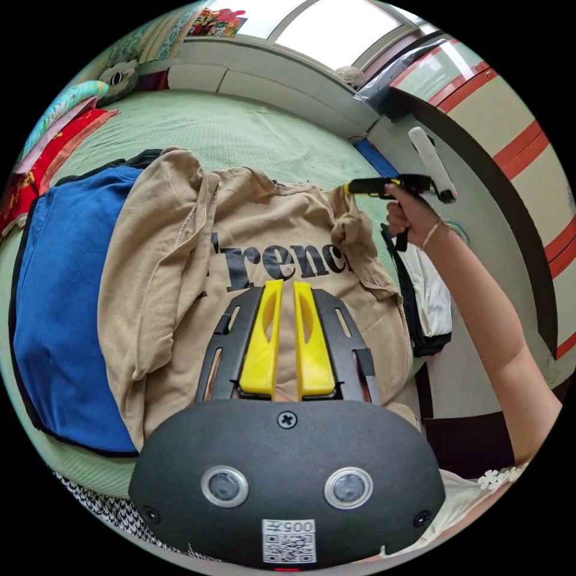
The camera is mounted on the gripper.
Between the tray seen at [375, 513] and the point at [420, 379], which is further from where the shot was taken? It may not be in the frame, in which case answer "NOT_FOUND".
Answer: NOT_FOUND
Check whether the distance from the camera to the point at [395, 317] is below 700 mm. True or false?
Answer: True.
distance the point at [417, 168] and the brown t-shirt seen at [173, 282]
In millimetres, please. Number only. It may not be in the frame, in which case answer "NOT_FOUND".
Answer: 1653
